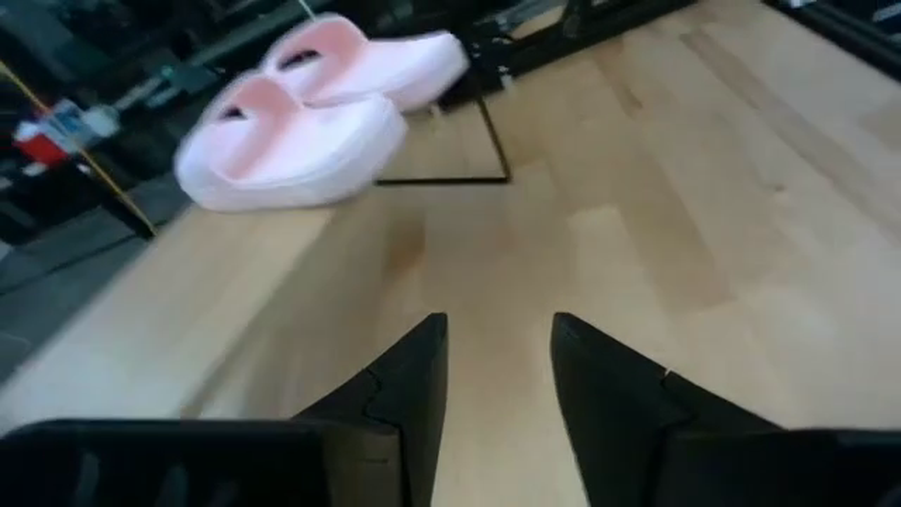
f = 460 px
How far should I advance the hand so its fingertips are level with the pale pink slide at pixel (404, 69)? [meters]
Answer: around 0.268 meters
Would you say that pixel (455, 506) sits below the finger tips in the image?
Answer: yes
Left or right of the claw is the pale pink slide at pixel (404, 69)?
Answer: left
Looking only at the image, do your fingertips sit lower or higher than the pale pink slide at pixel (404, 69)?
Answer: lower
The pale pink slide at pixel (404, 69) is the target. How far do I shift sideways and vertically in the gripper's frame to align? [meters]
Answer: 0.048 meters left, 0.071 meters up
